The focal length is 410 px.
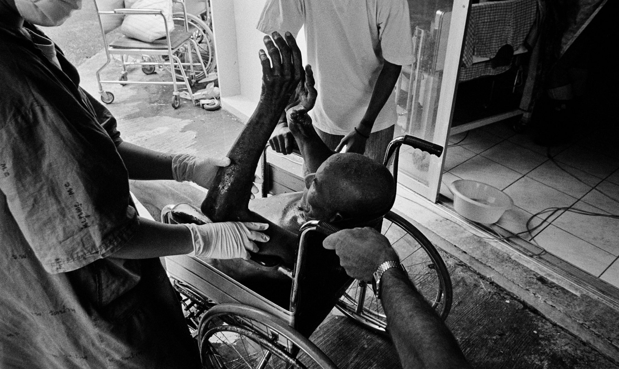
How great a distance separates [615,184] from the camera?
3.51 metres

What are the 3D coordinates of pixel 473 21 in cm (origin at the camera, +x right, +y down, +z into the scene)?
(128, -128, 321)

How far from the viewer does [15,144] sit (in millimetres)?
863

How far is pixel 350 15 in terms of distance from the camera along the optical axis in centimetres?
200

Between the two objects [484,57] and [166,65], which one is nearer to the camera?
[484,57]

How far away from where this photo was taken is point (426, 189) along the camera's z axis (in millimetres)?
3221

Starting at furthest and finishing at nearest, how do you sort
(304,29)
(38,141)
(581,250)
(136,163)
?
(581,250) → (304,29) → (136,163) → (38,141)

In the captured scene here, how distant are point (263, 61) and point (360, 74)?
3.36ft

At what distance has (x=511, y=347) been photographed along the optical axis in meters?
2.12

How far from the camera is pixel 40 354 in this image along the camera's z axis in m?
1.25

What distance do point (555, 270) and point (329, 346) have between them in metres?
1.53

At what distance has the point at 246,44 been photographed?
4598 millimetres

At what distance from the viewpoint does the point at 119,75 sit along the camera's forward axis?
19.5 feet

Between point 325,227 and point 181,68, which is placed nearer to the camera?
point 325,227

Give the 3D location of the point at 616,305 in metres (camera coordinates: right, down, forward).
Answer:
(1.73, 0.68, 2.31)

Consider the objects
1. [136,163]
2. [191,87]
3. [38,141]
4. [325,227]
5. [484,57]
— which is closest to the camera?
[38,141]

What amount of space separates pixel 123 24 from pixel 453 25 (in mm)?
4122

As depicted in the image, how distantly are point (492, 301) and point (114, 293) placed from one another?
2084 millimetres

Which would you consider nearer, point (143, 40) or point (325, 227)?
point (325, 227)

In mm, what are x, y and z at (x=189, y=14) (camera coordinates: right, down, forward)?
(-1595, -2259, 5422)

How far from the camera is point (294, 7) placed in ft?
6.65

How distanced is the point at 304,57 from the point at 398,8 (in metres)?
1.73

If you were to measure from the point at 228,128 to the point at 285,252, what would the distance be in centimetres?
341
